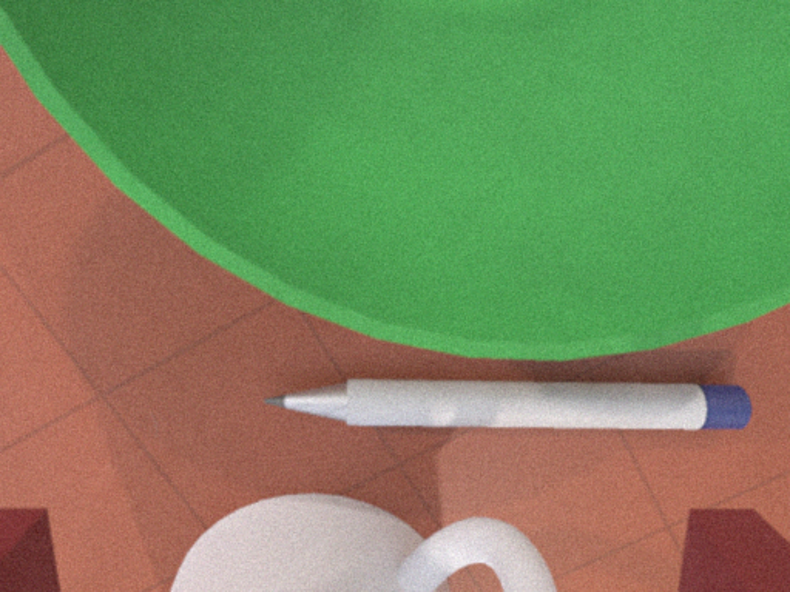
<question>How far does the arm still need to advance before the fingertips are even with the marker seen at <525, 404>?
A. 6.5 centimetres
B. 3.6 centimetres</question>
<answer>A.</answer>
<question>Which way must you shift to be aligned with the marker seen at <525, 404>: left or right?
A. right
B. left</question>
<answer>A.</answer>
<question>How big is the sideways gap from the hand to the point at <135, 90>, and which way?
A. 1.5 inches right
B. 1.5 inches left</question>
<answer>B.</answer>
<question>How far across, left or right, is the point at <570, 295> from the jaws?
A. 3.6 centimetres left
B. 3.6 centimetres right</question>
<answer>B.</answer>
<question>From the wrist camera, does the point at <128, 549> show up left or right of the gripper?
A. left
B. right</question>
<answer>A.</answer>
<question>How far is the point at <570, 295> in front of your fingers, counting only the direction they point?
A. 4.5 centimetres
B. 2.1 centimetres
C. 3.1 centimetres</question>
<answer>C.</answer>
